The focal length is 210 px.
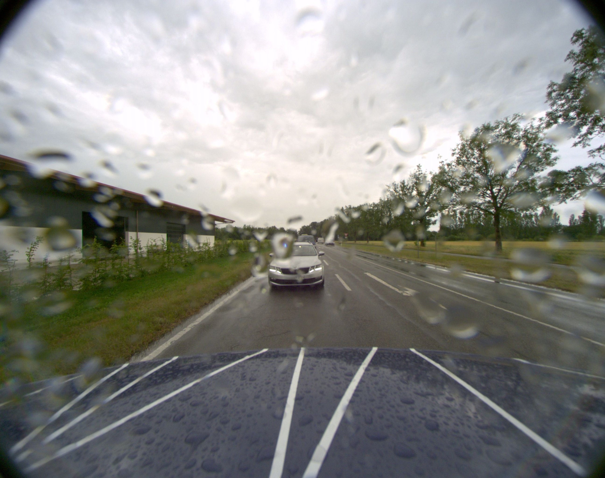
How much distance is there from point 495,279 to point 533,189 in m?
13.4

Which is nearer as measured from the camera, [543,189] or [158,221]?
[543,189]

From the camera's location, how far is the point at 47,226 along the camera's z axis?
19630 millimetres

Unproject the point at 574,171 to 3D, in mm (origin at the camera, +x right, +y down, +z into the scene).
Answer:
(15638, -4049, 12260)

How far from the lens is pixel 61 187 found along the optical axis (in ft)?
68.0

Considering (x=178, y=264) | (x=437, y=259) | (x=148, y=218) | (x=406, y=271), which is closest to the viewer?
(x=406, y=271)

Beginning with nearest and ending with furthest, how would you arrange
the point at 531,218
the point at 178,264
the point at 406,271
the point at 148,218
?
the point at 406,271 < the point at 178,264 < the point at 531,218 < the point at 148,218

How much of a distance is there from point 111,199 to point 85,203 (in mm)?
3238

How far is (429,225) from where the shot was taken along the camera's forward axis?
31714 millimetres

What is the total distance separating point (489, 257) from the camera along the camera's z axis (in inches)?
745

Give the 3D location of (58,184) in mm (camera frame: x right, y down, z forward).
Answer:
(-23709, -5494, 20528)

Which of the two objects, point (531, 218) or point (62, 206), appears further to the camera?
point (62, 206)

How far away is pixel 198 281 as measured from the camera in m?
9.69

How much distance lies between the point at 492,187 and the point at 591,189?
30.6 feet

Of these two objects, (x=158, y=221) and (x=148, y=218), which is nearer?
(x=148, y=218)

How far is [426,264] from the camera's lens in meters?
13.6

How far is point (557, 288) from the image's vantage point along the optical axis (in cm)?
726

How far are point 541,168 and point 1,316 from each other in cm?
3434

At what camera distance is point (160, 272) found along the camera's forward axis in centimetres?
1087

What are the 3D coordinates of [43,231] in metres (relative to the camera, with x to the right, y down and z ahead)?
(-23.67, -0.93, 19.35)

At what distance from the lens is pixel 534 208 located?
702 inches

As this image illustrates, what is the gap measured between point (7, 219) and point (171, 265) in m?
17.0

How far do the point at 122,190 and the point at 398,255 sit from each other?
28.8 metres
